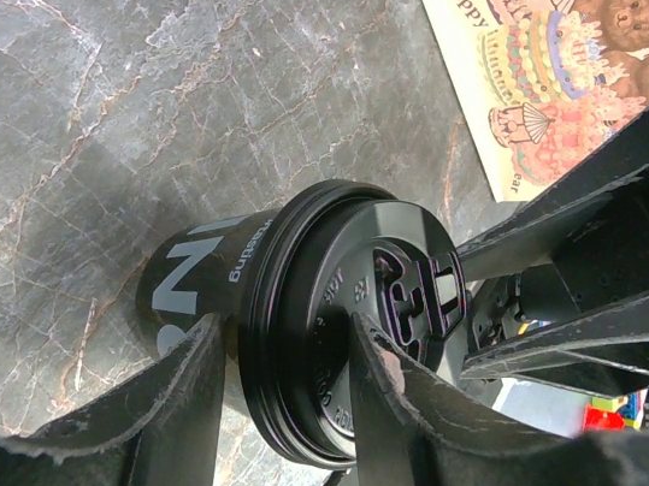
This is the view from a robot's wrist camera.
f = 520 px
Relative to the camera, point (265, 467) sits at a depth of 260 millimeters.
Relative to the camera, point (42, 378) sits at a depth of 176 millimeters.
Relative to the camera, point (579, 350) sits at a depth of 193 millimeters.
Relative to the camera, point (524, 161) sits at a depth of 428 millimeters.
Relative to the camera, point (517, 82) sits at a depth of 385 millimeters.
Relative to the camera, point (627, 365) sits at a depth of 200 millimeters.
